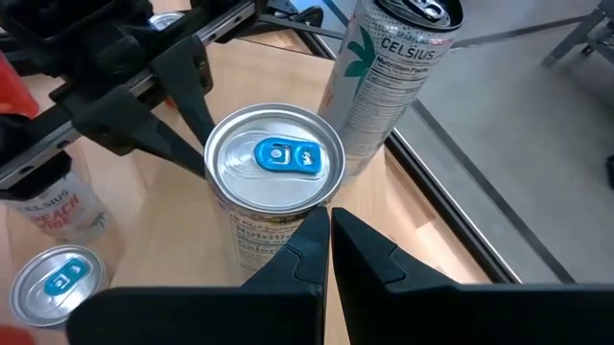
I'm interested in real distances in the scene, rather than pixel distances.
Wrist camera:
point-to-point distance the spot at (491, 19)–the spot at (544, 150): 1.37 metres
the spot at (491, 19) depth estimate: 2.58 metres
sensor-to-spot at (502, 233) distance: 1.48 metres
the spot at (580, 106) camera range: 2.14 metres
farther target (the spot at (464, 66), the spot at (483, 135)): The spot at (464, 66)
